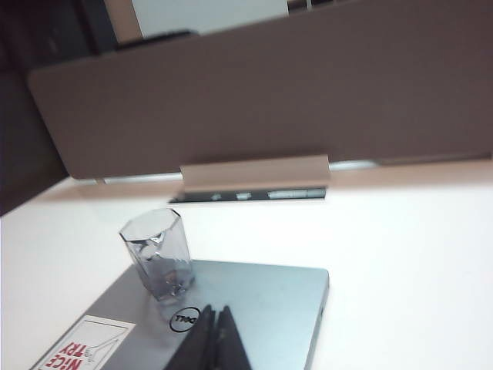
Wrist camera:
Is the cup located at <155, 239> to the gripper's left or to its right?
left

Give the along-axis distance from the fingertip plane to the cup located at <155, 239>. Answer in cm. Leave out the unit.
26.9

